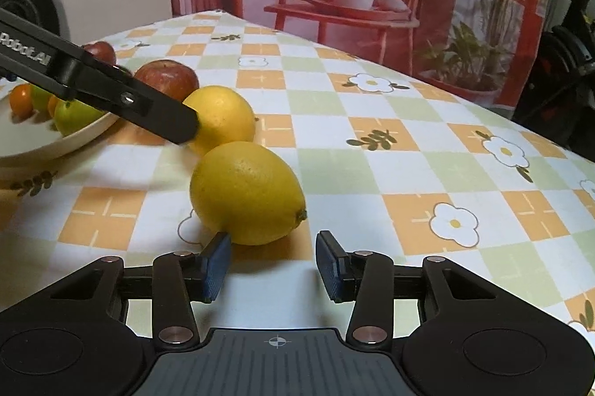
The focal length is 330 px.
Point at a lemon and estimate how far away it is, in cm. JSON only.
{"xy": [245, 192], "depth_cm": 12.6}
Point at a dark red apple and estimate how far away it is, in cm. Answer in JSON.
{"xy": [103, 47], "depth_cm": 30.7}
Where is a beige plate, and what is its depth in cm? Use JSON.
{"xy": [5, 140], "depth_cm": 25.9}
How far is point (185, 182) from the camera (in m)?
0.229
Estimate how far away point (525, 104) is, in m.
0.988
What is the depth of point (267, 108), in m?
0.317
